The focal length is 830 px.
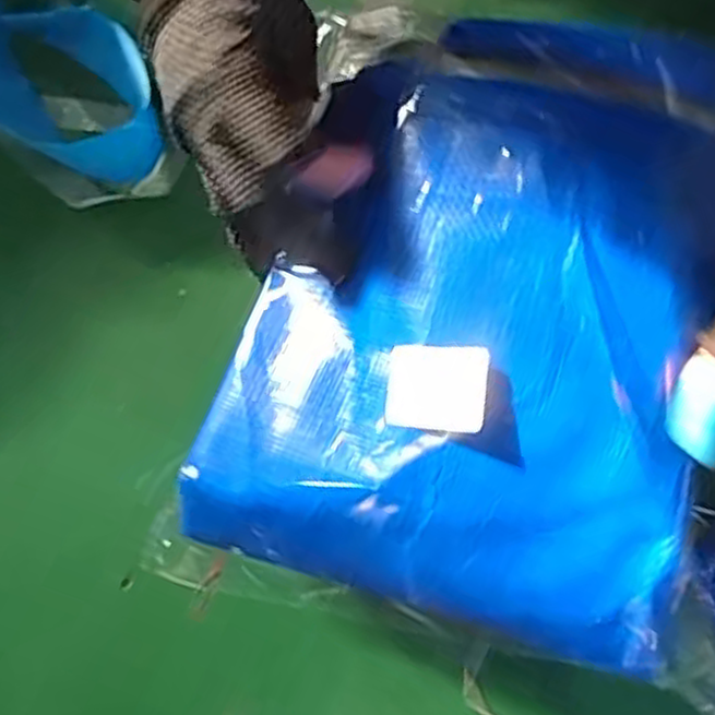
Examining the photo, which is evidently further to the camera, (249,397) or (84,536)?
(84,536)

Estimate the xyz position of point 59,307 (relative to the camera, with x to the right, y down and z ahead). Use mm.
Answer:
(-175, -31, 501)

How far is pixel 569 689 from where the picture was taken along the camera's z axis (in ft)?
1.412

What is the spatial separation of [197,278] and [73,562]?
176mm

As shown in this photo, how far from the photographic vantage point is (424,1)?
518 millimetres

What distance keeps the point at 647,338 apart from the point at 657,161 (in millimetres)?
70

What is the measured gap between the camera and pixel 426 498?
32.3 cm

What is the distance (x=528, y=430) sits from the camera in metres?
0.312

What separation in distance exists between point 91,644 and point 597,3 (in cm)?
48.4

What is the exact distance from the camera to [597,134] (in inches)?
12.49

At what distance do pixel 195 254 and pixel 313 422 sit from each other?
19.4 cm

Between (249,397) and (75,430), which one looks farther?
(75,430)

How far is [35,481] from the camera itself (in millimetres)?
488

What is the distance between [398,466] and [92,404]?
24.1 centimetres

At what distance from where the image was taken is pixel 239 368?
368mm

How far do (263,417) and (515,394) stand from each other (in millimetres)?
107

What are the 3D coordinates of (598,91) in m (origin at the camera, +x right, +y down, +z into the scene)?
(0.096, -0.106, 0.321)

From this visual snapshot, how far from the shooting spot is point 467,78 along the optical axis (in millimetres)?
337

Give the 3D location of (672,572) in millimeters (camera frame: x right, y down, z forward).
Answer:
(116, 78, 299)

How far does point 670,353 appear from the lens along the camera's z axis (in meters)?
0.308
